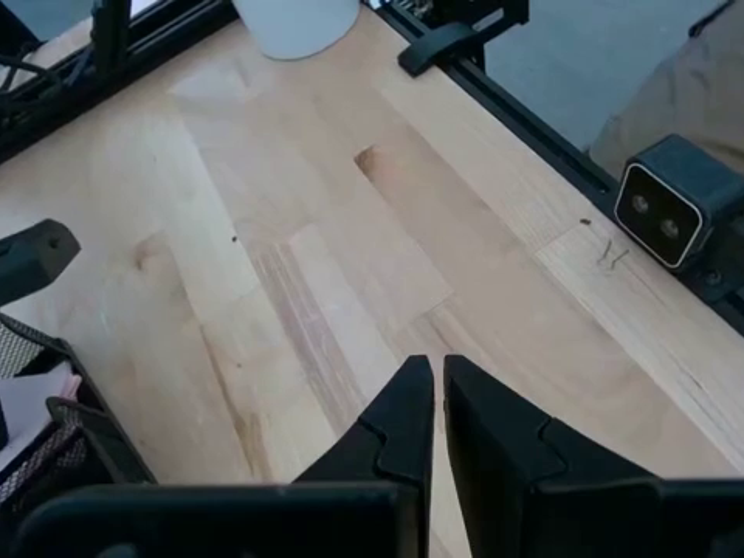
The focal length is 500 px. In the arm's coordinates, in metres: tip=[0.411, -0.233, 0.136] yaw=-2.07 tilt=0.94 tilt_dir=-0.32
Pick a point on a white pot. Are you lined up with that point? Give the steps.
White pot: pixel (293, 25)
Spot straight below the gripper: (485, 490)
Offset right in the picture: about -0.107 m
Offset up in the picture: about 0.338 m
Picture right, in the arm's axes = (cos(yaw), sin(yaw)) = (cos(-2.07), sin(-2.07)) = (-0.479, -0.878)
Picture up, in the arm's axes = (-sin(yaw), cos(yaw)) = (0.878, -0.479)
Move = offset right * picture right + offset up * picture up = -0.107 * (-0.479, -0.878) + 0.338 * (0.878, -0.479) = (0.348, -0.068) m
Goal = tip + move = (0.411, -0.233) + (0.348, -0.068) = (0.759, -0.301) m
Length of the move = sqrt(0.348^2 + (-0.068)^2) = 0.355 m
Lined up (within 0.02 m)? 0.355 >= 0.02, so no
